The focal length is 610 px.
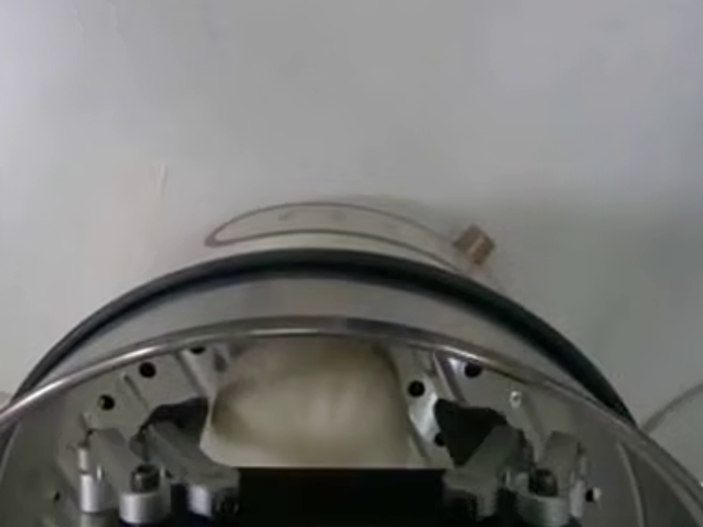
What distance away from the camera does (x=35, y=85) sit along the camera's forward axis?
0.33m

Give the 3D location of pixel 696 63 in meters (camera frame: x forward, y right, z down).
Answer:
(0.358, 0.191, -0.111)

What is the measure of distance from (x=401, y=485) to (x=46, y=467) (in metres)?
0.18

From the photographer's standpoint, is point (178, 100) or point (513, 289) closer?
point (178, 100)

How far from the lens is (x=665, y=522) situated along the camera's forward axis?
0.27 meters

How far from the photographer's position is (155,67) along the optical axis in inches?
13.16

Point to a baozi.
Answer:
(307, 403)

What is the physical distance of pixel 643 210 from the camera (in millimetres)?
378

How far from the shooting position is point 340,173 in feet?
1.18

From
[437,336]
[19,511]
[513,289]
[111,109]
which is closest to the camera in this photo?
[437,336]

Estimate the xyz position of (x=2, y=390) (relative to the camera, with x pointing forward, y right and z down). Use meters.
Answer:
(0.376, -0.228, 0.083)

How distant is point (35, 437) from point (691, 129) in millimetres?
381

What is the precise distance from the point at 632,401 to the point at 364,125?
0.25 meters

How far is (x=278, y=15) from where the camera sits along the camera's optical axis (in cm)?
33.3

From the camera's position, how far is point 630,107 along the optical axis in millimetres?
362

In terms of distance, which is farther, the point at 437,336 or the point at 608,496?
the point at 608,496

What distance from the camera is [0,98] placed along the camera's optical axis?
33.1 centimetres

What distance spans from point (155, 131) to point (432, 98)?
6.28 inches
